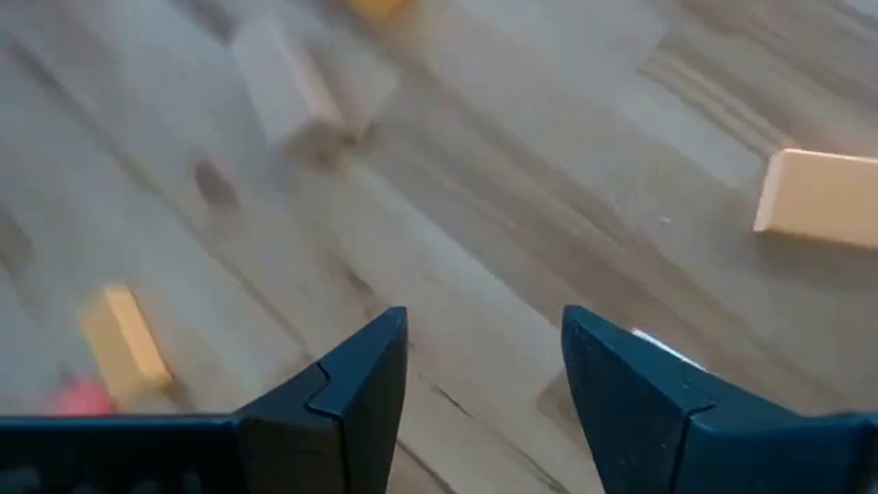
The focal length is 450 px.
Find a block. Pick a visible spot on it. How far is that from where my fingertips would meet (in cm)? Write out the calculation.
Where the fingertips would meet: at (491, 324), depth ≈ 10.9 cm
Block: at (818, 203), depth ≈ 15.4 cm
Ahead = object depth − fingertip depth = 15.4 − 10.9 = 4.5 cm
Right of the fingertips ≈ 11.9 cm
Down from the fingertips ≈ -3.4 cm
Straight-line distance = √(ahead² + right² + down²) = √(4.5² + 11.9² + (-3.4)²) = 13.2 cm
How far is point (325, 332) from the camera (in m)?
0.225
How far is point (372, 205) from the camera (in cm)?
22.0
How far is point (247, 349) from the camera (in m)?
0.239
